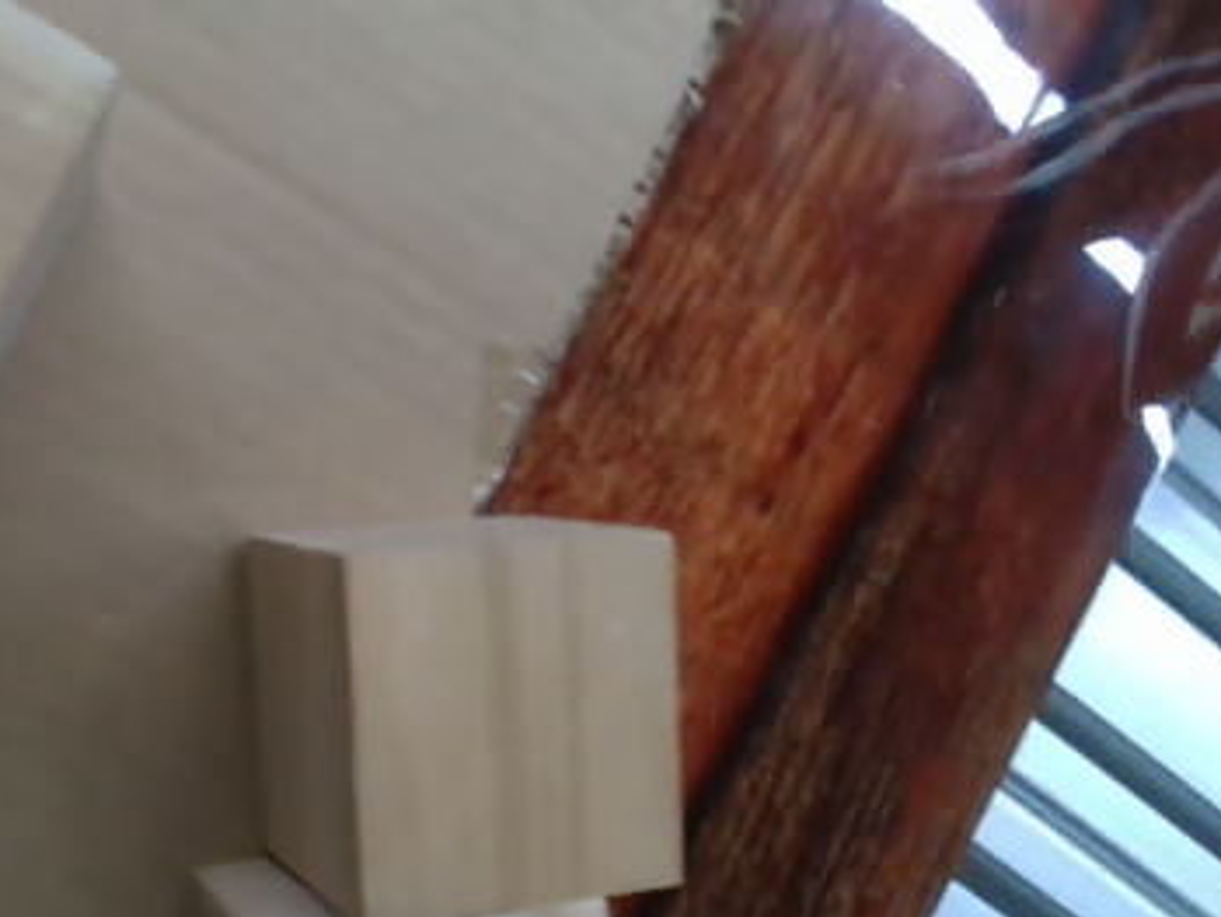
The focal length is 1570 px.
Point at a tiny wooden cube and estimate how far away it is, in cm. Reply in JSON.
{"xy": [462, 639], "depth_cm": 24.8}
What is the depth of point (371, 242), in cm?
30.3
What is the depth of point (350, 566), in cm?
24.2
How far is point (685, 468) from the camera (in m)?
0.33
